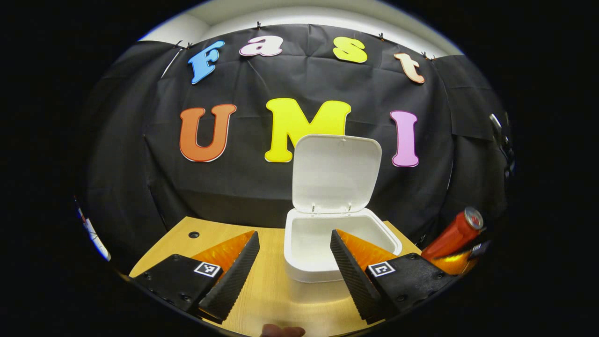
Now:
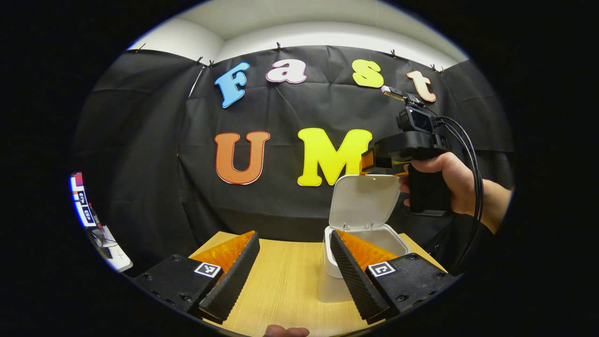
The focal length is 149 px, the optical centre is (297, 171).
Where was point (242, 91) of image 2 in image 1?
[213, 67]
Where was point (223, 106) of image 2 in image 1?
[193, 82]
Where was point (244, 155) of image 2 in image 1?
[208, 129]
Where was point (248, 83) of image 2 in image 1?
[220, 59]
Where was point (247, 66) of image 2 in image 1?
[222, 44]
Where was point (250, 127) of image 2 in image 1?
[216, 100]
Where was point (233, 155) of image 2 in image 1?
[197, 130]
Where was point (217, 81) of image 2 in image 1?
[190, 60]
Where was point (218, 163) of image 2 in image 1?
[182, 139]
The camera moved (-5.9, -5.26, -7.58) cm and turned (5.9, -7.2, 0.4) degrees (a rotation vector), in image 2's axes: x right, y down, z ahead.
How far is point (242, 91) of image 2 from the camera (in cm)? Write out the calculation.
Same point in image 1: (213, 67)
Lens distortion: too large to triangulate
Depth ≈ 63.3 cm
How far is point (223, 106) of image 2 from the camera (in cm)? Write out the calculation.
Same point in image 1: (193, 82)
Lens distortion: too large to triangulate
Depth ≈ 64.2 cm
